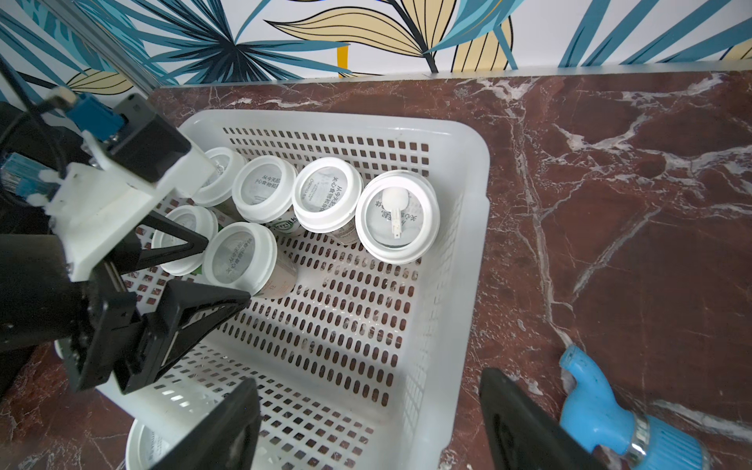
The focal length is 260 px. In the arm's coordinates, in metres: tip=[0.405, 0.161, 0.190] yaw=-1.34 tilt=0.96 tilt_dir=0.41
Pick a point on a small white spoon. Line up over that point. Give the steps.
Small white spoon: pixel (393, 212)
Going straight down, the gripper lands at: (412, 380)
Error right in the picture ~ -0.003 m
Error up in the picture ~ 0.120 m
Picture right, in the arm's axes = (cos(yaw), sin(yaw)) = (cos(-1.34), sin(-1.34)) = (0.229, -0.973)
Picture up, in the arm's axes = (-sin(yaw), cos(yaw)) = (0.973, 0.229)
Move = error right * picture right + error up * picture up = -0.003 * (0.229, -0.973) + 0.120 * (0.973, 0.229) = (0.116, 0.030) m
Target = tip + move = (0.405, 0.161) + (0.116, 0.030) = (0.521, 0.191) m
Length of the move = sqrt(0.116**2 + 0.030**2) = 0.120 m
Lined up to begin with (within 0.02 m)? 0.120 >= 0.02, so no
